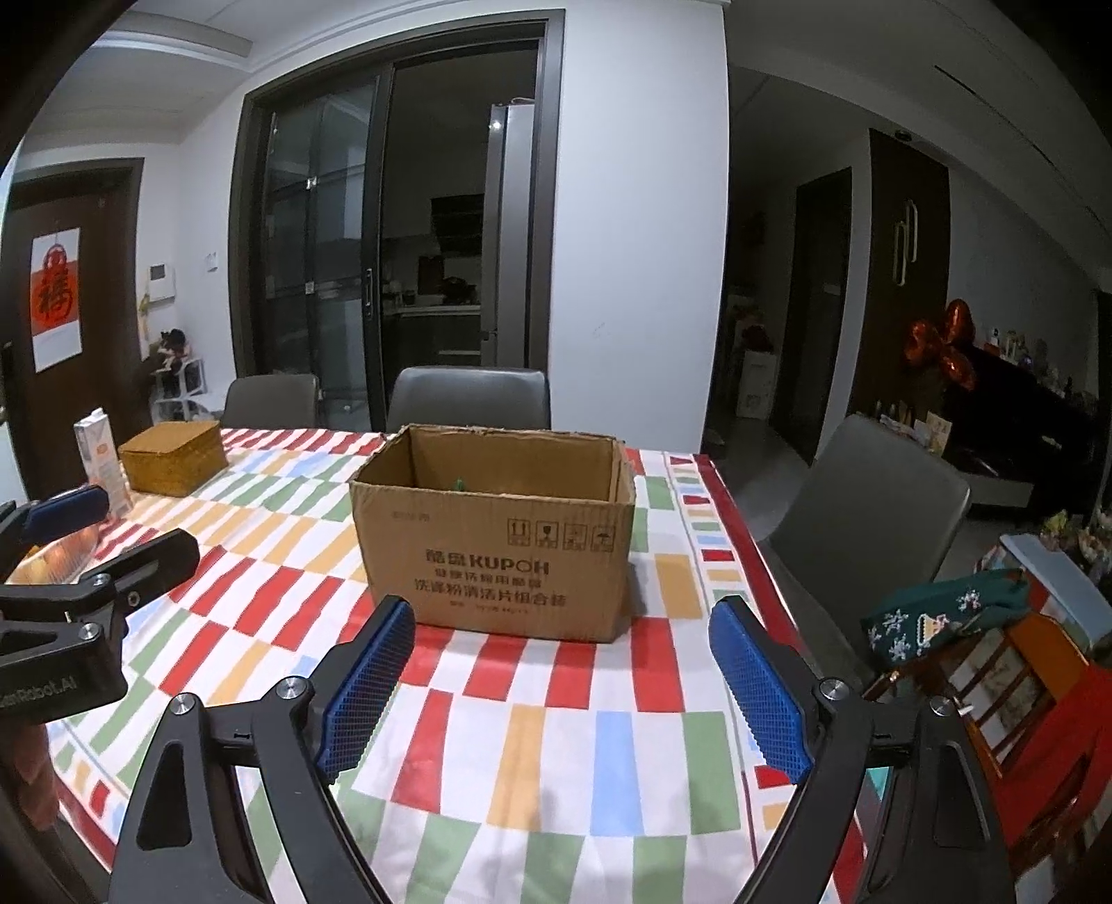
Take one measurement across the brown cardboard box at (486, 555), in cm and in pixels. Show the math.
Real span ≈ 20.3 cm
Opposite edges: (480, 631), (497, 430)
Apparent span = √((497 − 480)² + (631 − 430)²) = 202 px
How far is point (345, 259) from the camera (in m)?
1.484
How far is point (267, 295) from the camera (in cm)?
156.4
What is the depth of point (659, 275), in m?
1.322
